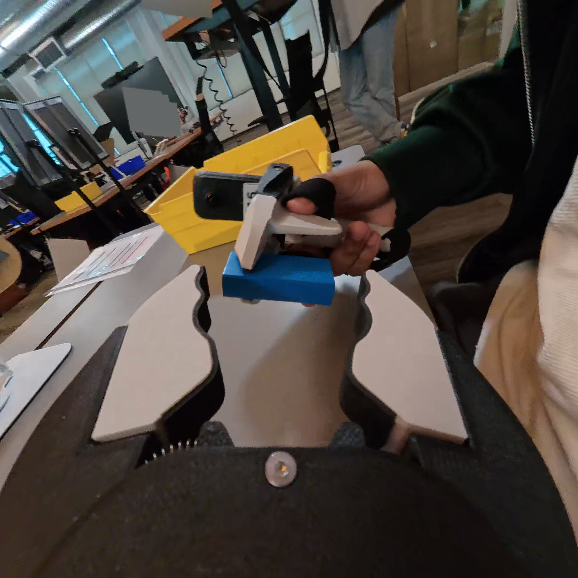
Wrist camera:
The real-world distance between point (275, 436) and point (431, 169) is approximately 26 cm.
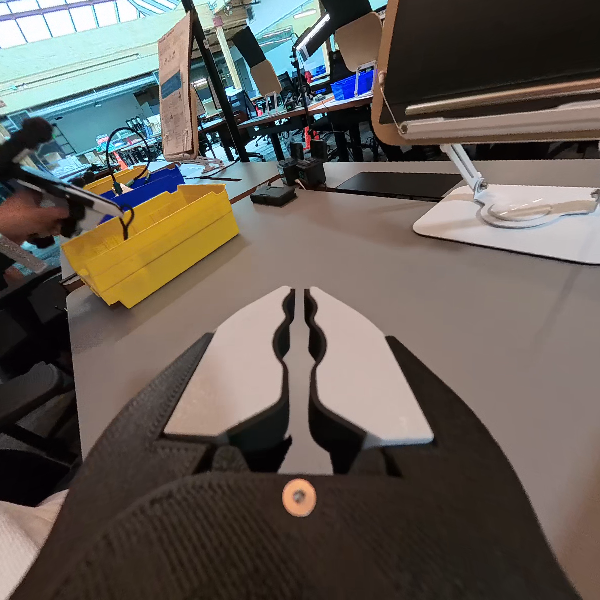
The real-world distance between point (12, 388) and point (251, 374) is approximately 47 cm.
